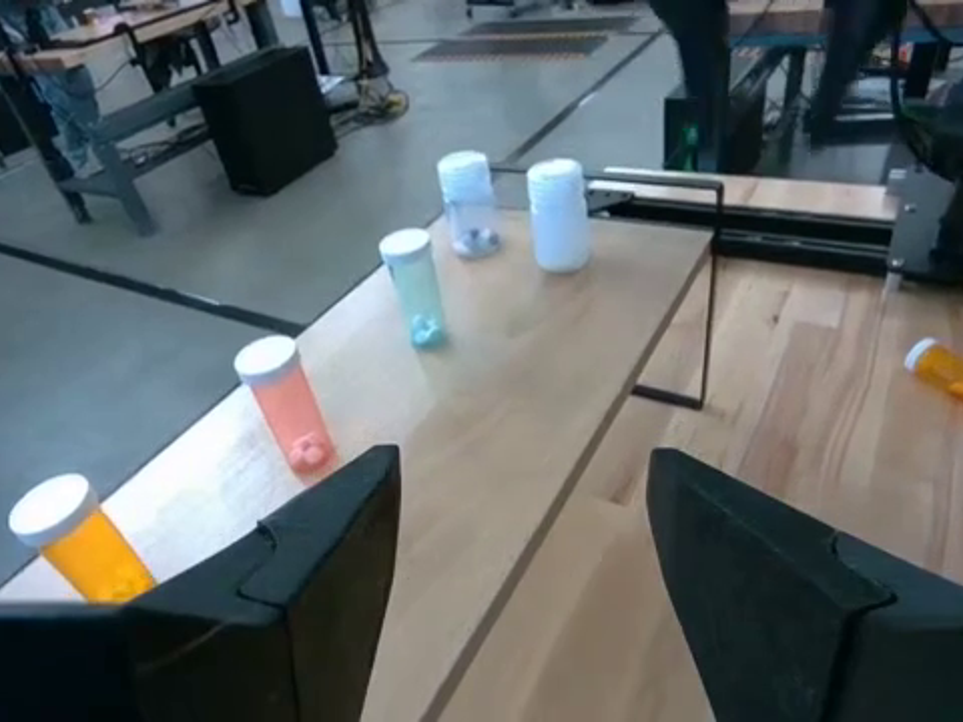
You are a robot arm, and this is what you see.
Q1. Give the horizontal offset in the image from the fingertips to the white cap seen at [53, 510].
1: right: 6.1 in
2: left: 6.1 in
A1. 2

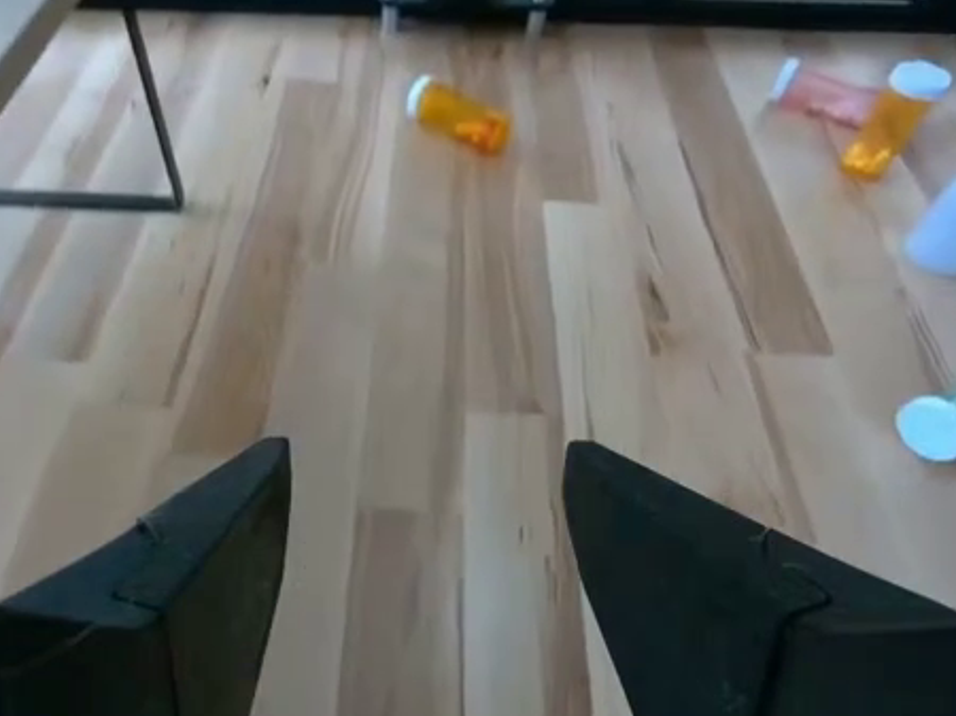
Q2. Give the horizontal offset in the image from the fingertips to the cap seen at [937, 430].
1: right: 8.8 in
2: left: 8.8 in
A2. 1

